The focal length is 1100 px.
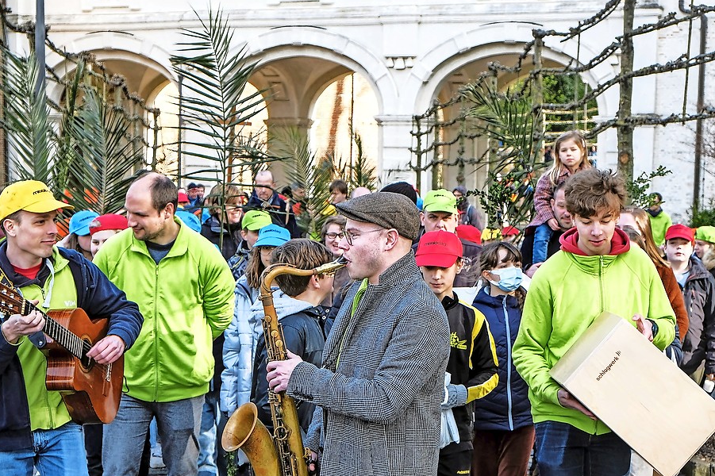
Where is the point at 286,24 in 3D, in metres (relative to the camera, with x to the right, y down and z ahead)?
(-1.66, -4.98, 25.72)

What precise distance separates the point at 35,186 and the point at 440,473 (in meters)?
2.29

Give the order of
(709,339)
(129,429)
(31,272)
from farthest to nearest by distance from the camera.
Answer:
1. (709,339)
2. (129,429)
3. (31,272)

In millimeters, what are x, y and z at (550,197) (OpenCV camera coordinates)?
(1281, -266, 7376)

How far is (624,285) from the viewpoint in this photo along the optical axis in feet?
16.0

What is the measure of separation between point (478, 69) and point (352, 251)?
27287mm

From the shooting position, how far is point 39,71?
11282 millimetres

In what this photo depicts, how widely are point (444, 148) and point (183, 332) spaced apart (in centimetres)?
2864

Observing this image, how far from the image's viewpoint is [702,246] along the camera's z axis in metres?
11.0

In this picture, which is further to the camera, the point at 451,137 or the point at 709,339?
the point at 451,137

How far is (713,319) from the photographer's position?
298 inches

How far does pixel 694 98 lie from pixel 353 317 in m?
24.4

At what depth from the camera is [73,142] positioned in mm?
9613

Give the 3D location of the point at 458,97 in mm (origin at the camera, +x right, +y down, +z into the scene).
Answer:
(1497, -2082, 16499)

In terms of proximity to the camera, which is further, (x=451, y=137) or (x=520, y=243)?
(x=451, y=137)

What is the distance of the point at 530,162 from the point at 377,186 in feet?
46.6

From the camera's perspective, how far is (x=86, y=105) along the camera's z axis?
32.0ft

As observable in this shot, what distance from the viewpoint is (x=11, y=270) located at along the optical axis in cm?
457

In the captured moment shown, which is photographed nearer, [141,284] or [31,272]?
[31,272]

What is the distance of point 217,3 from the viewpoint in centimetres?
2548

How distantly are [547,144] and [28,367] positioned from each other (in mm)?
8953

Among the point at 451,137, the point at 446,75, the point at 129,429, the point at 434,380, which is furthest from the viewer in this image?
the point at 451,137

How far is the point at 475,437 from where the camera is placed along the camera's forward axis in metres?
6.09
